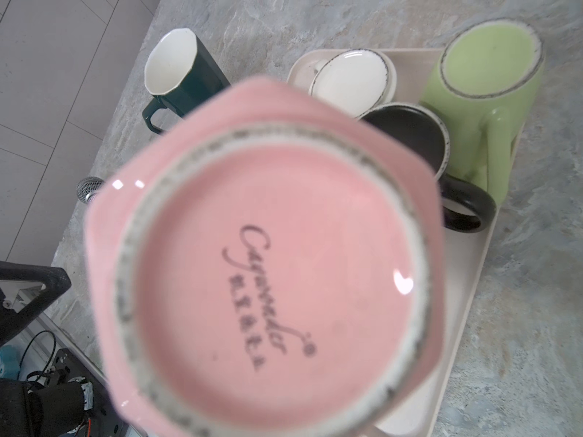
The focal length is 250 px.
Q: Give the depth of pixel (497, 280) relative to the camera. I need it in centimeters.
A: 22.4
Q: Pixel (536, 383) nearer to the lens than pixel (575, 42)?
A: Yes.
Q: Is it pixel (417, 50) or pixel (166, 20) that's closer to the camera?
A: pixel (417, 50)
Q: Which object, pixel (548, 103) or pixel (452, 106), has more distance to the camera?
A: pixel (548, 103)
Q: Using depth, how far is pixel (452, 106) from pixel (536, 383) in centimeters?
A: 21.8
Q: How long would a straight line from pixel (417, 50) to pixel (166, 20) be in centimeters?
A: 51.4
